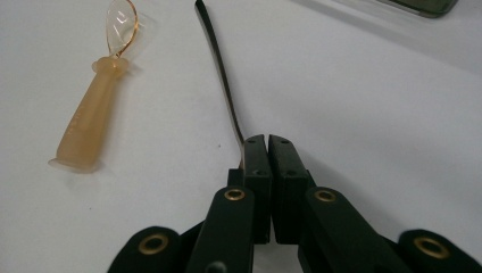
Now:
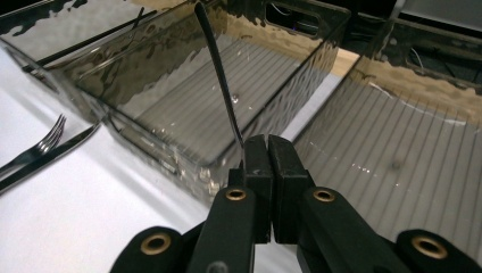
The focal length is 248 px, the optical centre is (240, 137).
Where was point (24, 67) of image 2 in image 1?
out of view
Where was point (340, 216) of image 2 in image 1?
on the gripper
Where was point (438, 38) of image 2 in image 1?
out of view
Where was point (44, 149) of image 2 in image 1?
out of view
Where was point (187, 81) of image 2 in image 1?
out of view
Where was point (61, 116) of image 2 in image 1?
out of view
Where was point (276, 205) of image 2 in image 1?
on the gripper
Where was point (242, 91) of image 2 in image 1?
out of view
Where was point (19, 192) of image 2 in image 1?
out of view
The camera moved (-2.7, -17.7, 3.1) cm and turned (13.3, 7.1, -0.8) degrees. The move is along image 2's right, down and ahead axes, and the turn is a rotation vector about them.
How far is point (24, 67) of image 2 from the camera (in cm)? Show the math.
Same point in image 1: out of view, so can't triangulate
Depth by eye ≈ 29.1 cm
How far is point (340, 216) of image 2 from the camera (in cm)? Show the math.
Same point in image 1: it moves with the camera, so can't triangulate
Depth by eye ≈ 6.1 cm
